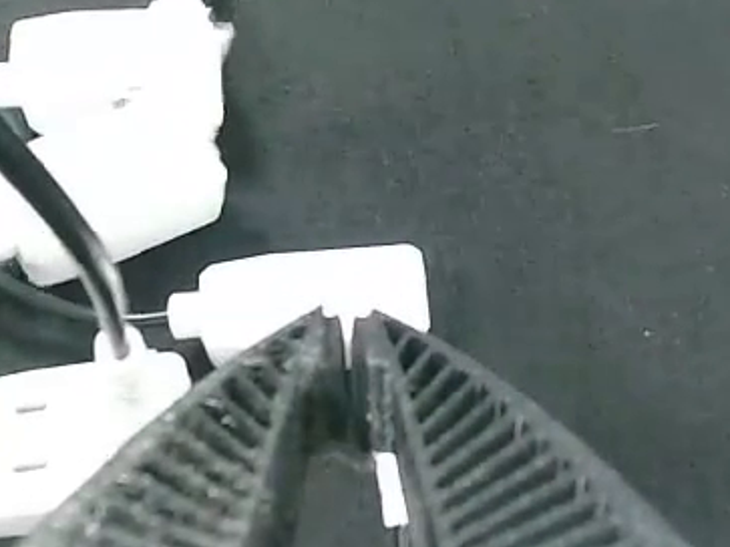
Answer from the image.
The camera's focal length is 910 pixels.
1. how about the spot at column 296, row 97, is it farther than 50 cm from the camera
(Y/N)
N.
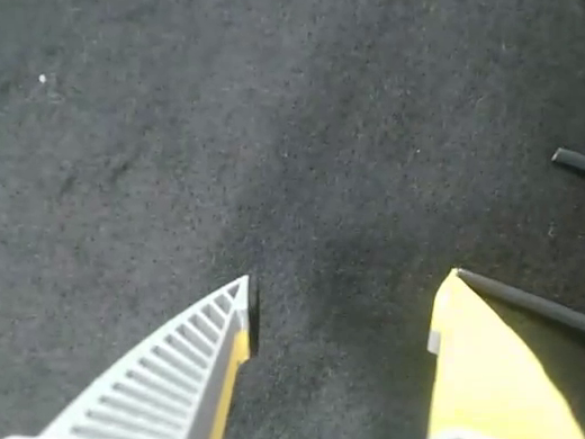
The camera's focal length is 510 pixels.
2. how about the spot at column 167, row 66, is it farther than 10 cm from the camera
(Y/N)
Y.
